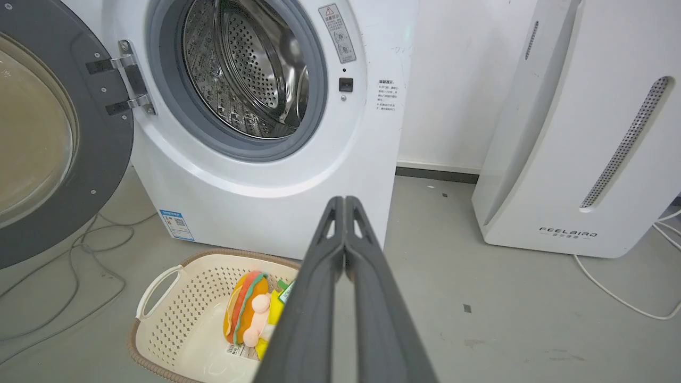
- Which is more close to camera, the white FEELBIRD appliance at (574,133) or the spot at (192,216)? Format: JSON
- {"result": "white FEELBIRD appliance at (574,133)"}
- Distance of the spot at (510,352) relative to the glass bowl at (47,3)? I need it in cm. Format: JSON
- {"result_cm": null}
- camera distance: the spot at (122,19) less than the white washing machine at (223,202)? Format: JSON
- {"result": true}
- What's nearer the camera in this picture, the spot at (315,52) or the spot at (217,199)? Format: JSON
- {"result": "spot at (315,52)"}
